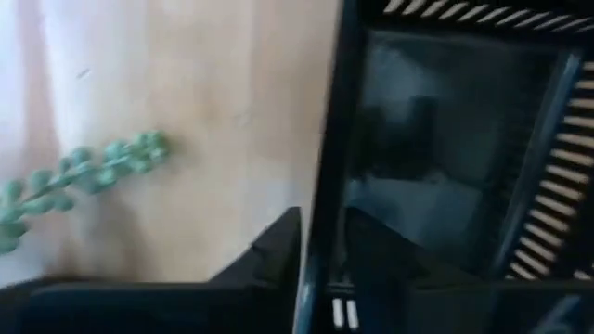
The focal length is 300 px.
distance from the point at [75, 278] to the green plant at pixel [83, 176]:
6.7 cm
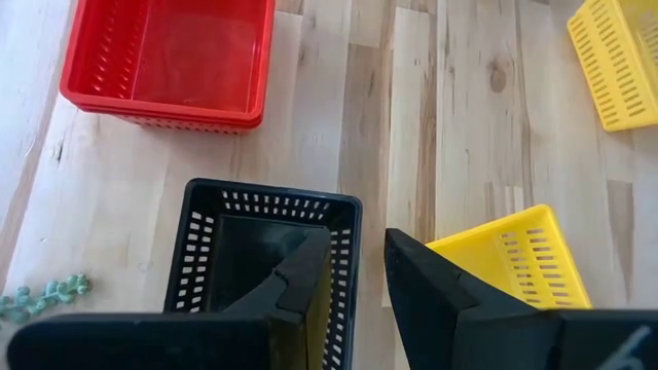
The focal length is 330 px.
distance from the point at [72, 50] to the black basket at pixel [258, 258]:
17.8 cm
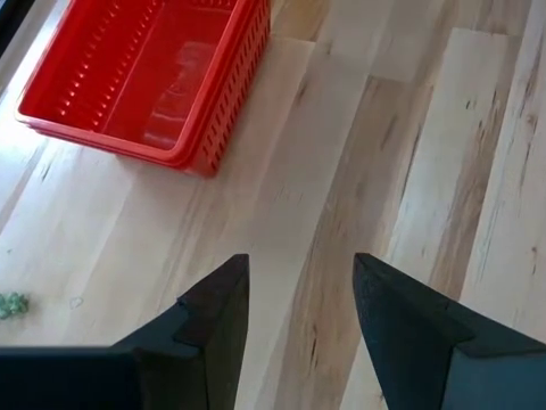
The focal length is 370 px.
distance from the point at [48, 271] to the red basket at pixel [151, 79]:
15.8 cm
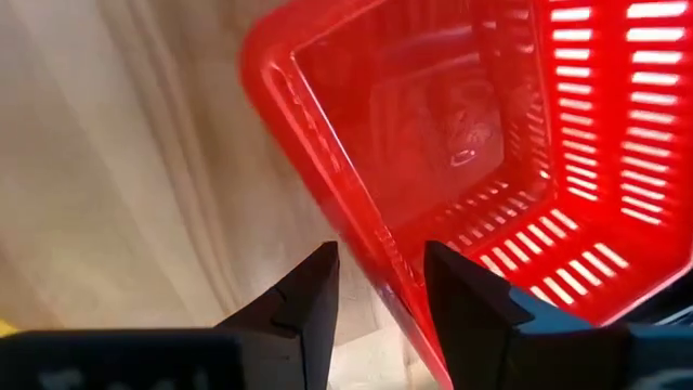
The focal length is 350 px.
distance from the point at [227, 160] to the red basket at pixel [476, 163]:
10.3 cm
